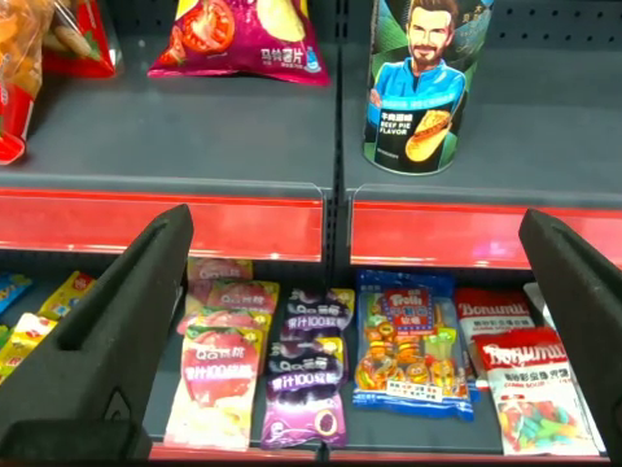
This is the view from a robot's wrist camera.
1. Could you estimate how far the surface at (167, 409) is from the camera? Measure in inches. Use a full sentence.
The surface at (167, 409) has a depth from the camera of 22.9 inches.
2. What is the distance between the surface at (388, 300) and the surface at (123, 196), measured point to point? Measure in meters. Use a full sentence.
As the crow flies, the surface at (388, 300) to the surface at (123, 196) is 0.470 meters.
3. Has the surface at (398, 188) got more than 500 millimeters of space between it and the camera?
no
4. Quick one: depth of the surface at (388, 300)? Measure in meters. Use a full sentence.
The surface at (388, 300) appears at a camera distance of 0.657 meters.
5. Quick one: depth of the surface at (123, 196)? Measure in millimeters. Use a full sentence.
The surface at (123, 196) has a depth from the camera of 273 millimeters.
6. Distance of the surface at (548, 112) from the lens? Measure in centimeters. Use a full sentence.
The depth of the surface at (548, 112) is 34.6 centimeters.
